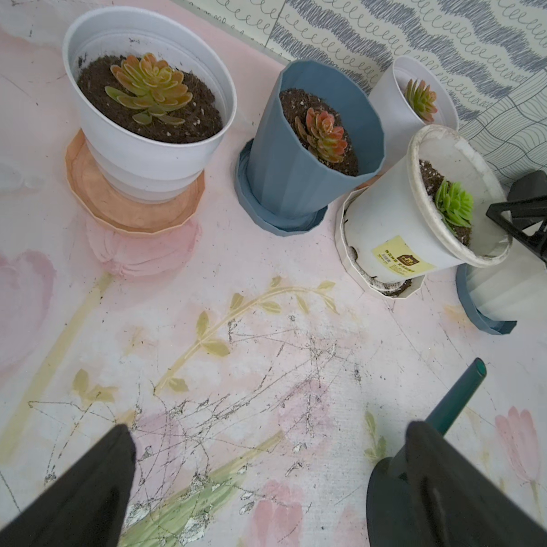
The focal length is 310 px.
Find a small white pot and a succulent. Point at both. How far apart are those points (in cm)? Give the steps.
Small white pot: pixel (149, 169), depth ≈ 25.1 cm
Succulent: pixel (146, 76), depth ≈ 24.8 cm
Gap across the image ≈ 6.9 cm
Depth gap = 25.1 - 24.8 = 0.3 cm
Straight-line distance = sqrt(gap across the image^2 + depth gap^2) = sqrt(6.9^2 + 0.3^2) = 6.9 cm
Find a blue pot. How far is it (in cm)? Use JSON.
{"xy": [292, 183], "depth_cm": 31.8}
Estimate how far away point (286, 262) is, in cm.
38.7
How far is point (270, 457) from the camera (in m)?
0.311
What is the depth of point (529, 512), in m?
0.443
